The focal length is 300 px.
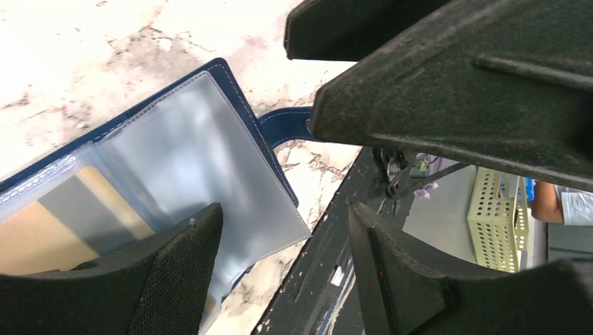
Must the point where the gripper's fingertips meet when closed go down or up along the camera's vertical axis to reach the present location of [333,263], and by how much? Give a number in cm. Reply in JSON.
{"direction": "down", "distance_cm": 5.7}

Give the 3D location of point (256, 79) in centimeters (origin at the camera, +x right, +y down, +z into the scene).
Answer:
(-2.6, -5.5, 18.1)

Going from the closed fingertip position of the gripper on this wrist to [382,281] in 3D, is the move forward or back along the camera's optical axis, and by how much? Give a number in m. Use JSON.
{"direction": "back", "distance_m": 0.058}

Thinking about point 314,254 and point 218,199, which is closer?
point 218,199

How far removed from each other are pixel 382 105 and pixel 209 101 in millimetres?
95

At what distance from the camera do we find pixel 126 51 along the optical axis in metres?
0.12

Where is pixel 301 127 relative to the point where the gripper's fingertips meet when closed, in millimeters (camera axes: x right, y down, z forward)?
(8, -44, 28)

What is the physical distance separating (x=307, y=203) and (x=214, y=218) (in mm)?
98

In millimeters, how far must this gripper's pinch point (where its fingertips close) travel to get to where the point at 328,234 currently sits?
104

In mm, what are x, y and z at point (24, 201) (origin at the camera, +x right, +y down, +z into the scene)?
(-88, 10, 96)

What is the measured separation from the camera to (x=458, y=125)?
7.2 centimetres

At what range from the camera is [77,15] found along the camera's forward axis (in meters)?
0.11

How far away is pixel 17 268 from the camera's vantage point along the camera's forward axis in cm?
9.2

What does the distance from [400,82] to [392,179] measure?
270 millimetres

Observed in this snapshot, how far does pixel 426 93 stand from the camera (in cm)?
6.5

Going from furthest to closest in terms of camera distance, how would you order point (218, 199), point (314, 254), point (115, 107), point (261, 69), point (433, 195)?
point (433, 195), point (314, 254), point (261, 69), point (218, 199), point (115, 107)

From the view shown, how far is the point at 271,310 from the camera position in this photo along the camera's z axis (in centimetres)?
19.4

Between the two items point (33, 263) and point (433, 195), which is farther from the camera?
point (433, 195)

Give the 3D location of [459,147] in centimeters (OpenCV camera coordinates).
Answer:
(3.9, -0.6, 7.4)

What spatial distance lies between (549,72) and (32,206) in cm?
14.5

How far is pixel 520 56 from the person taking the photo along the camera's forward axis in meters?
0.06

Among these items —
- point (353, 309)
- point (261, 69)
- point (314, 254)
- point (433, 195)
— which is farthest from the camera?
point (433, 195)

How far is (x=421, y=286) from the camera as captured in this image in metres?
0.06

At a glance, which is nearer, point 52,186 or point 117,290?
point 117,290

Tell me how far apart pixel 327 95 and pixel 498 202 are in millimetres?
688

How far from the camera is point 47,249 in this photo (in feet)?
0.32

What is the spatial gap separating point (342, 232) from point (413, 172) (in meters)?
0.15
